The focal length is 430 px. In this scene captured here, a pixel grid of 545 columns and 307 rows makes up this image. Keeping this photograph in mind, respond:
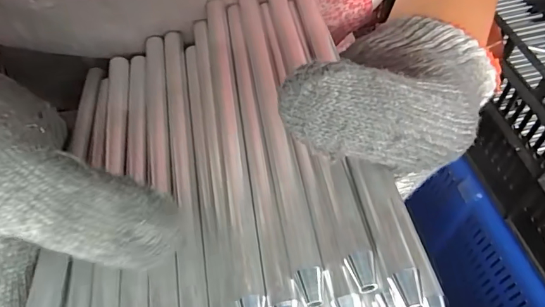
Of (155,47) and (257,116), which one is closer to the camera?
(257,116)

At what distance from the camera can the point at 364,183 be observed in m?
0.13

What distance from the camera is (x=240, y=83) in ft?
0.57

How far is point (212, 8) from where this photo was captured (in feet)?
0.67

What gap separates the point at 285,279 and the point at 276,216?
0.065 feet

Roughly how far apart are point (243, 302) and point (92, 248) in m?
0.05

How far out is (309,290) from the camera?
0.12 metres

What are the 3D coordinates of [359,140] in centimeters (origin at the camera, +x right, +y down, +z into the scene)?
(2.4, -0.3, 11.4)

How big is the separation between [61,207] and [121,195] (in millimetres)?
16

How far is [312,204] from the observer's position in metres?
0.13

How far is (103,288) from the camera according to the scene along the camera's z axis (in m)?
0.14

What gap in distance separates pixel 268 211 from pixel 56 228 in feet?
0.20

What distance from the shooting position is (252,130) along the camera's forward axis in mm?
158

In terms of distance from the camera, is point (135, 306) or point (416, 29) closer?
point (135, 306)

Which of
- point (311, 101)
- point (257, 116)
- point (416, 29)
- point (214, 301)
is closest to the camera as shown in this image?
point (311, 101)

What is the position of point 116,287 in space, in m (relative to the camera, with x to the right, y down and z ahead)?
(-0.050, 0.043, 0.144)

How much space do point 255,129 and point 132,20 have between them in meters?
0.09

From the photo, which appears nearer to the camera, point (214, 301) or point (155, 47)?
point (214, 301)

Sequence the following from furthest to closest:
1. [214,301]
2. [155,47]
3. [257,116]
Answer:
[155,47]
[257,116]
[214,301]

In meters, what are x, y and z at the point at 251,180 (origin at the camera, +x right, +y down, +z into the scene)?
(-0.007, 0.009, 0.146)

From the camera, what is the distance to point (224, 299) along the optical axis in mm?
130

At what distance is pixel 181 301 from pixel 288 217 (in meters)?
0.04

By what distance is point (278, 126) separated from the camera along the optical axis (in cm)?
15.1
